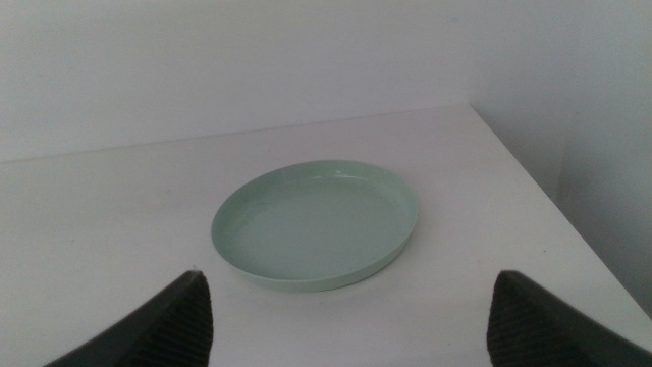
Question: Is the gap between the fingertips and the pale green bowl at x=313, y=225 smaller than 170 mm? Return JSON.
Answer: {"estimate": false}

